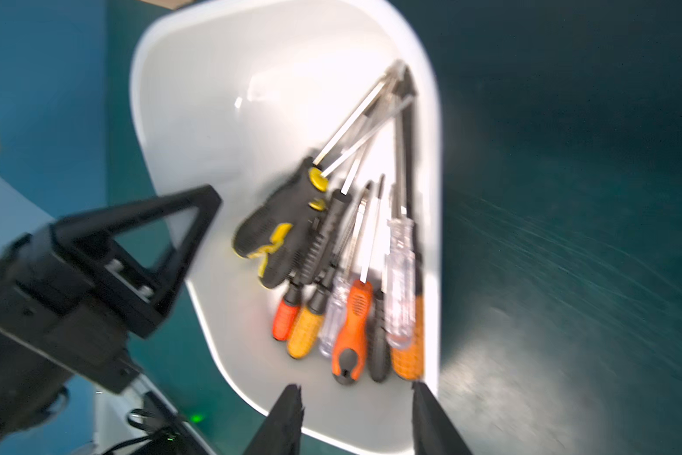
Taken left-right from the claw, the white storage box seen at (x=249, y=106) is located 7.0 cm to the left.
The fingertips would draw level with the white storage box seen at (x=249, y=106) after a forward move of 14.5 cm.
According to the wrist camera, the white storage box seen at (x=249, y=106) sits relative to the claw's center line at 7.9 cm up.
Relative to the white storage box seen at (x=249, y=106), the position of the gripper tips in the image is lower.
